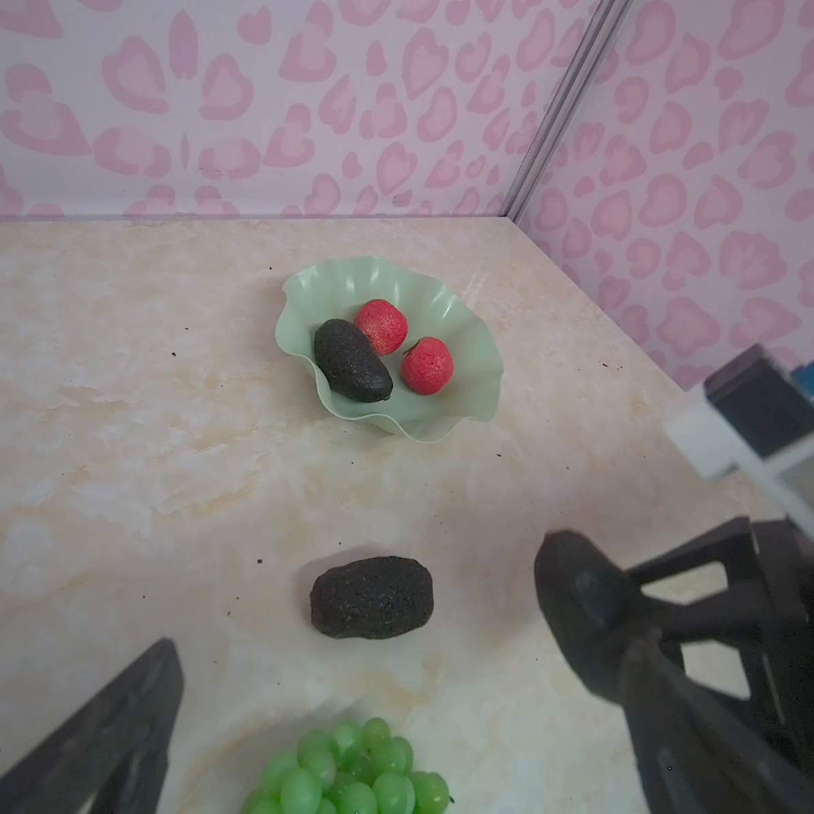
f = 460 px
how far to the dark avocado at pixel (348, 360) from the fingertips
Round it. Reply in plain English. Distance from the claw tips to the dark avocado at pixel (348, 360) is estimated at 34 centimetres.
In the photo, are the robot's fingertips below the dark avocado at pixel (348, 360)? Yes.
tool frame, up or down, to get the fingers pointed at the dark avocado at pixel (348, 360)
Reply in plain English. To aim directly at the dark avocado at pixel (348, 360), the end effector must shift, in its own frame, down.
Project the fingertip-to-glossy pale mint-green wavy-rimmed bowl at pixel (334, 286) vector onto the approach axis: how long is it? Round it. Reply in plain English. Along the gripper's pointing direction, the glossy pale mint-green wavy-rimmed bowl at pixel (334, 286) lies ahead of the fingertips by 42 centimetres.
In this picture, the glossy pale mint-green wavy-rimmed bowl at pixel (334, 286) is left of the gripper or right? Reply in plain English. For alignment with the glossy pale mint-green wavy-rimmed bowl at pixel (334, 286), the direction of travel is left.
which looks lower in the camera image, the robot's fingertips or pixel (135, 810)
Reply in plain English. Pixel (135, 810) is lower in the camera image.
